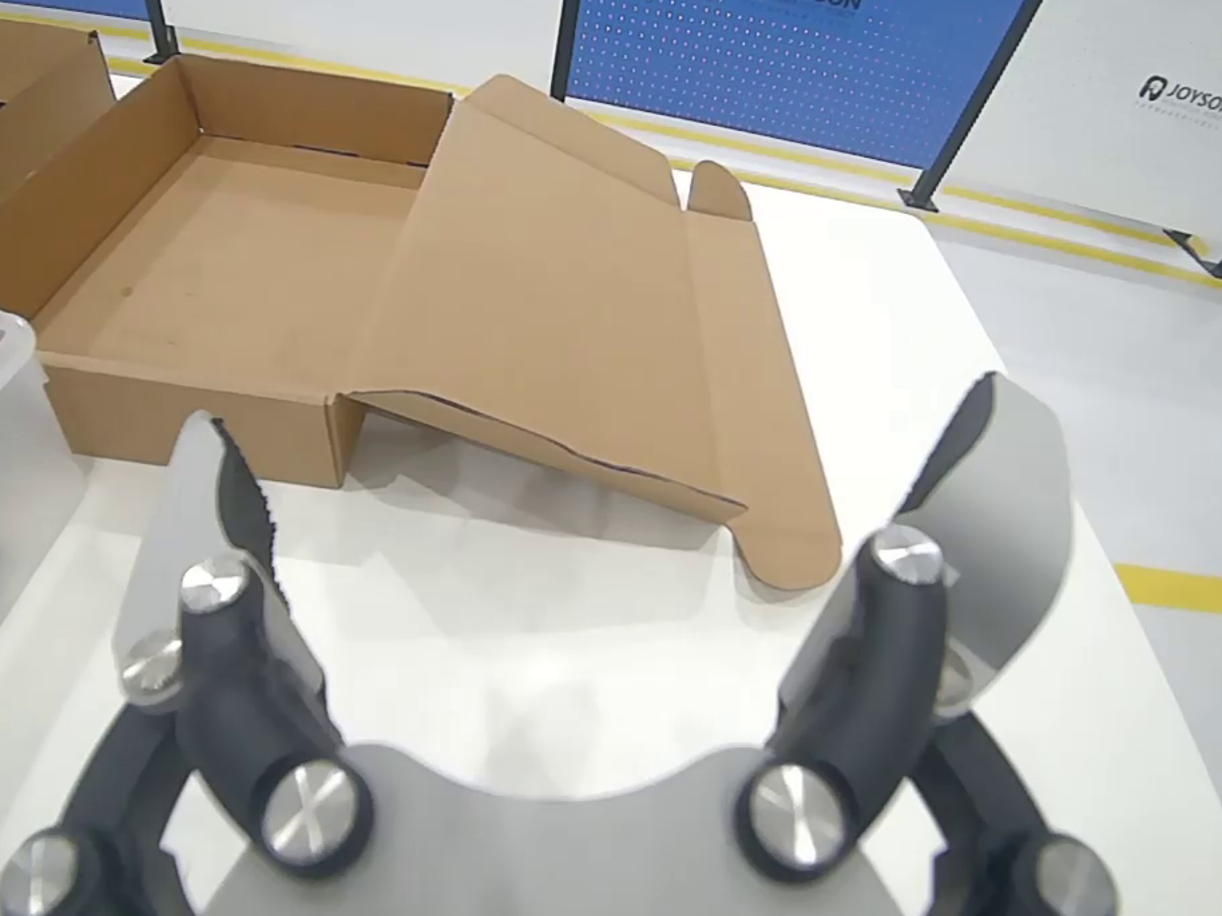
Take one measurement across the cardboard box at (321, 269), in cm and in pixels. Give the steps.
Physical size ≈ 47.7 cm
Edge pixels: (0, 208), (791, 360)
Size in the image = √((791 − 0)² + (360 − 208)²) = 805 px
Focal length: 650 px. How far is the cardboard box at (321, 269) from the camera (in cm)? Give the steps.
Depth = focal length × physical size ÷ size in the image = 650 × 47.7 ÷ 805 = 38.5 cm
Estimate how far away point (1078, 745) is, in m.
0.28
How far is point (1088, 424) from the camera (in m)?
1.65
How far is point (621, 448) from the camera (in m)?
0.33
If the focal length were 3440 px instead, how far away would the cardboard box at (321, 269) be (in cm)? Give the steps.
Depth = focal length × physical size ÷ size in the image = 3440 × 47.7 ÷ 805 = 203.8 cm
